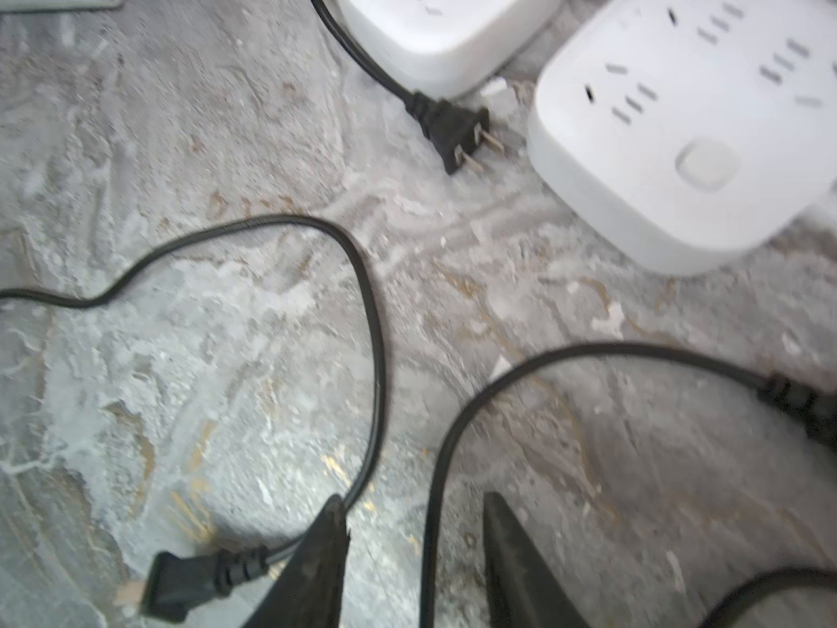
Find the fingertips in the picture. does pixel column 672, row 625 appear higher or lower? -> lower
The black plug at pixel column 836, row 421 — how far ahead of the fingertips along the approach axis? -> 2.3 cm
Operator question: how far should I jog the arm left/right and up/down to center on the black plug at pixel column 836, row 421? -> right 13.0 cm, then up 1.0 cm
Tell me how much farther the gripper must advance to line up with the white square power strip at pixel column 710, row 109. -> 7.7 cm
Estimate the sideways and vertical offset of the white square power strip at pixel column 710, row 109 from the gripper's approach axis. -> right 10.1 cm, then up 9.2 cm
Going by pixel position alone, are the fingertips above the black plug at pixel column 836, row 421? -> no
